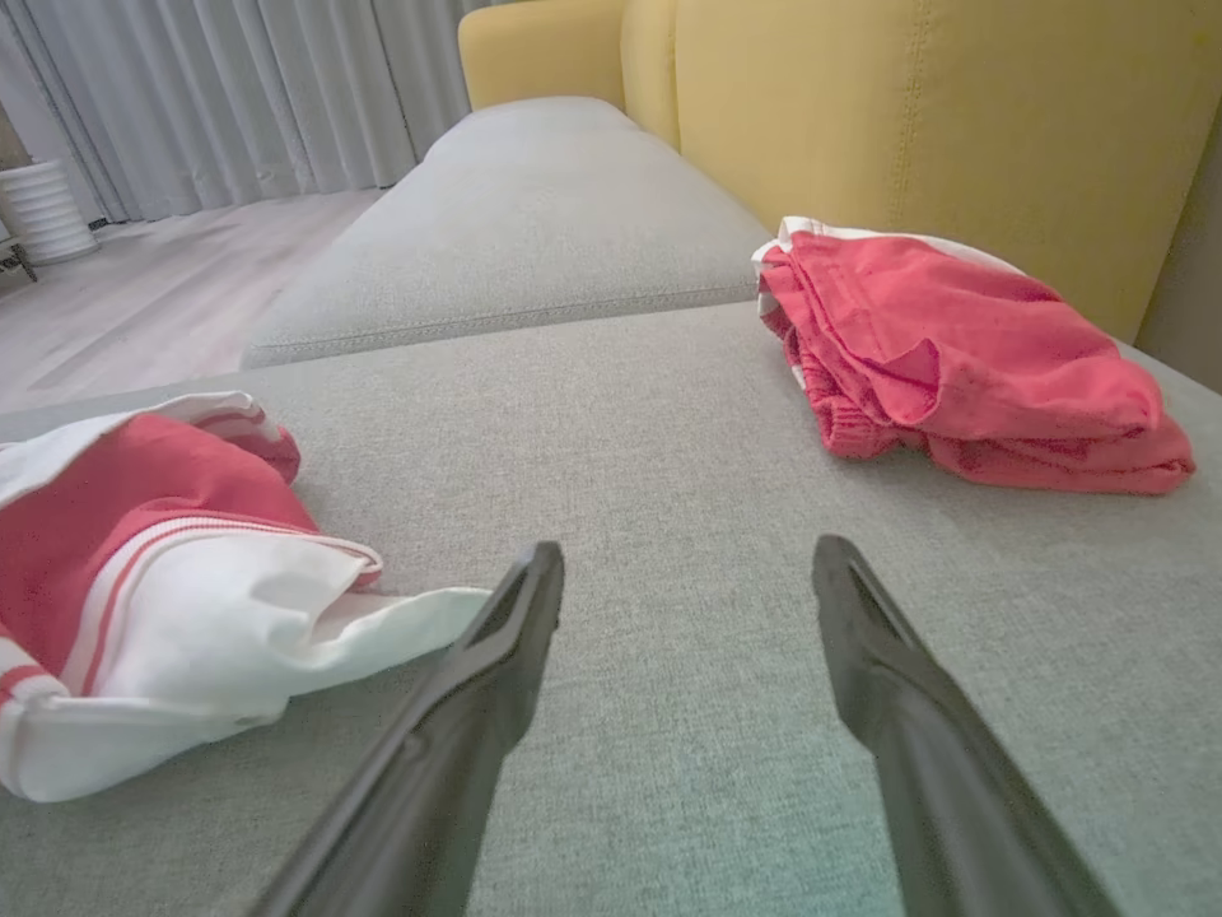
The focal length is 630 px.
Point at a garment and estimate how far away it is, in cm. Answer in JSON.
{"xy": [952, 364], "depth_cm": 19.8}
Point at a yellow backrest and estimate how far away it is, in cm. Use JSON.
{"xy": [987, 122], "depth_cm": 47.8}
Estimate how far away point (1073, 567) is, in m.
0.202
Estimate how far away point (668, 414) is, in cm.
28.2
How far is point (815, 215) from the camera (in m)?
0.635
